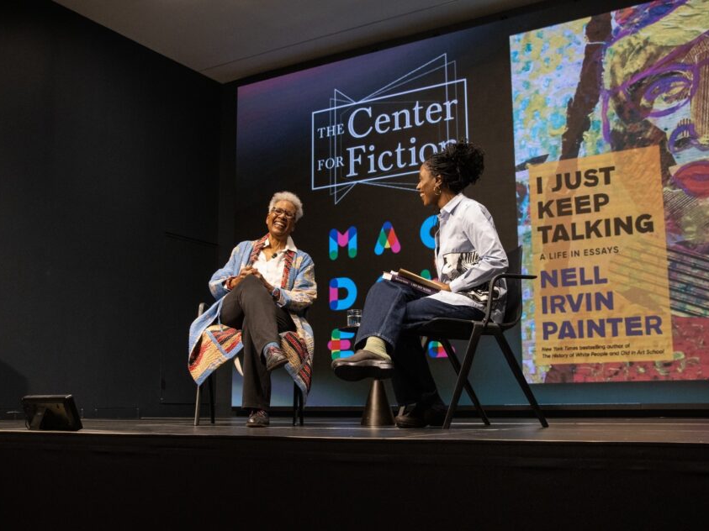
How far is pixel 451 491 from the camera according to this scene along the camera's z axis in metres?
1.54

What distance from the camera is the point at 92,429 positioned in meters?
2.42

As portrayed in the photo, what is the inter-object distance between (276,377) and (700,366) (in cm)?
317

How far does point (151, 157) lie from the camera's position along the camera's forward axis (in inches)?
255

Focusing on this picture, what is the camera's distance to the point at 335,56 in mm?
6526

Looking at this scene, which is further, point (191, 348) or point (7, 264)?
point (7, 264)

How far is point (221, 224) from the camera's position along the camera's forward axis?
277 inches

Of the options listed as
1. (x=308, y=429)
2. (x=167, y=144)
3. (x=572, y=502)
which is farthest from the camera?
(x=167, y=144)

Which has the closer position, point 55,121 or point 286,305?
point 286,305

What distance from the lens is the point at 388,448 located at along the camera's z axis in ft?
5.38

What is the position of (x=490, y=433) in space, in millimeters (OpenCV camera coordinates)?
(354, 439, 1956)

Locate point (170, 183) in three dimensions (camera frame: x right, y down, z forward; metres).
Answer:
(-1.63, -0.73, 6.62)

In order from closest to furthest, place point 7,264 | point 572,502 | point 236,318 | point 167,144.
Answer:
point 572,502
point 236,318
point 7,264
point 167,144

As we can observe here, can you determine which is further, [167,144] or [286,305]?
[167,144]

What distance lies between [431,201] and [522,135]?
2613 mm

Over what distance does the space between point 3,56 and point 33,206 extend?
3.54 feet

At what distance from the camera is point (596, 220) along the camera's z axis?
196 inches

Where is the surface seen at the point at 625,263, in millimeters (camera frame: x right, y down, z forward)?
(1748, -14, 4865)

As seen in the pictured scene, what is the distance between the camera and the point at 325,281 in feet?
20.0

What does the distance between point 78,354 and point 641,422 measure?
3976 mm

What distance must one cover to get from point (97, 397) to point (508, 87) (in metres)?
3.87

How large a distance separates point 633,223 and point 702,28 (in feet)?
4.28

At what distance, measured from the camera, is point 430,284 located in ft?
8.95
